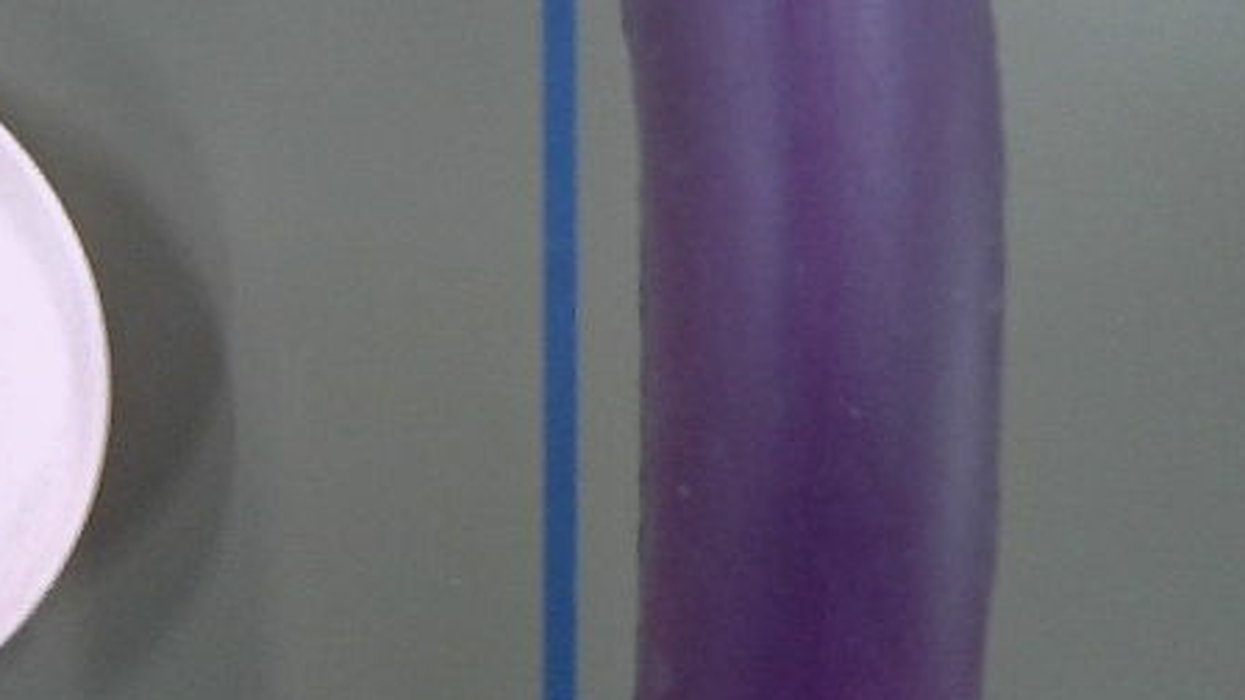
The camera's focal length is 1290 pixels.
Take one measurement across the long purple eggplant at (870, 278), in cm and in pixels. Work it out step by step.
Real span ≈ 2.4 cm
Endpoints: (642, 292), (1002, 270)
Span in the image = √((1002 − 642)² + (292 − 270)²) = 361 px
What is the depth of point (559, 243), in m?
0.38
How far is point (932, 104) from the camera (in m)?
0.08
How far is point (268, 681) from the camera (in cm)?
37.7
